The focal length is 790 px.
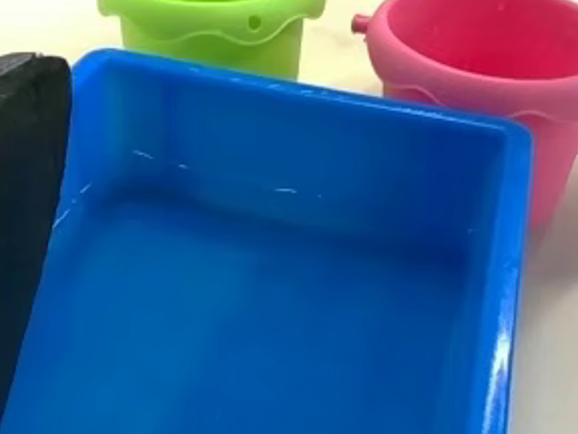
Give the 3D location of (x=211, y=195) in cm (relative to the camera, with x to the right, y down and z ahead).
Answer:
(-3.5, -1.0, 35.6)

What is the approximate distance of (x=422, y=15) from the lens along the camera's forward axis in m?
0.374

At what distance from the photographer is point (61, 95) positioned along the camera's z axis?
92 millimetres

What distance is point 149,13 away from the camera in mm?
350

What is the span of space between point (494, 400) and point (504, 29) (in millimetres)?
227

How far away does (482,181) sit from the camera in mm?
310

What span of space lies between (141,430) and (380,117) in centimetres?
14.4

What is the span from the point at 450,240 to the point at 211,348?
0.108 metres

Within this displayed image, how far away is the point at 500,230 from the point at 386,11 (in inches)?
5.32

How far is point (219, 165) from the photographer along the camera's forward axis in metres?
0.345

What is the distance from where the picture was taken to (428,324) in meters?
0.310

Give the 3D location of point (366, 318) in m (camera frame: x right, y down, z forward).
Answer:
(0.029, 0.038, 0.311)

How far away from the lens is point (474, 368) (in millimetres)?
223

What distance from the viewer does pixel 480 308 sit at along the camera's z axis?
9.38 inches

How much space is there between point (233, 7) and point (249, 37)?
0.016m

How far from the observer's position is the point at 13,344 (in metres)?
0.077

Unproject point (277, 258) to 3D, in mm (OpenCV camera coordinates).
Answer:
(-5, 17, 342)
